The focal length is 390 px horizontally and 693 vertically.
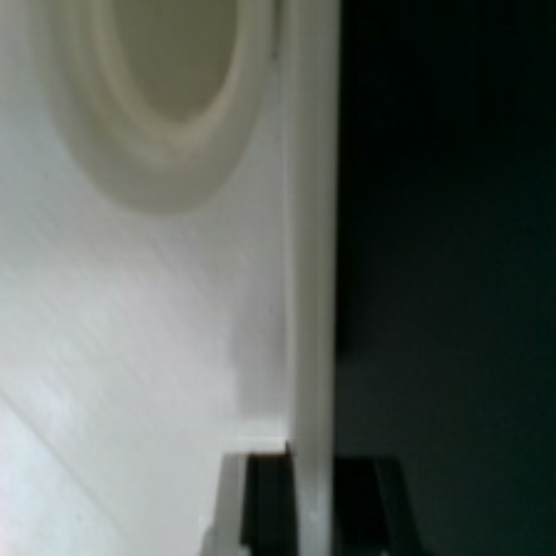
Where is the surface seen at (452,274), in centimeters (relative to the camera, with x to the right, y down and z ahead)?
(4.5, 0.0, 10.3)

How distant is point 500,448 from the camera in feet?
0.379

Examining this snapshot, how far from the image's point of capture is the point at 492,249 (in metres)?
0.102

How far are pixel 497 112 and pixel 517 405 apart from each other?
49 mm

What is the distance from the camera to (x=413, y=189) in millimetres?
97

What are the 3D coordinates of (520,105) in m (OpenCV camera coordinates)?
(0.057, -0.023, 0.094)

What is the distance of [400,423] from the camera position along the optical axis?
0.111 meters

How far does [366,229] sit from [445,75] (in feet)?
0.088

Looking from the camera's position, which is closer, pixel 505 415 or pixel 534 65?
pixel 534 65

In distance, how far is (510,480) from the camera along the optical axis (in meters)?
0.118

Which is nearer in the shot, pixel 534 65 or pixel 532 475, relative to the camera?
pixel 534 65

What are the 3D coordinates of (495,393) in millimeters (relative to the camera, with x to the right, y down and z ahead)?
(60, 19, 111)

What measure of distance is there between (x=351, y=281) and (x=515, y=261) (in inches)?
1.69

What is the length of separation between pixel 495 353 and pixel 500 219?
22 millimetres

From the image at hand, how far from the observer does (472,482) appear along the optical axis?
117mm

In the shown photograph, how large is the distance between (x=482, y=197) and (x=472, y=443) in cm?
4.2

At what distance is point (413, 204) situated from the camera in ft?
0.322

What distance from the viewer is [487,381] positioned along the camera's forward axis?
0.362 ft

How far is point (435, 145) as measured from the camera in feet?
0.313

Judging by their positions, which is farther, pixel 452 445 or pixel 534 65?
pixel 452 445

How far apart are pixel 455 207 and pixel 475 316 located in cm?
1.9
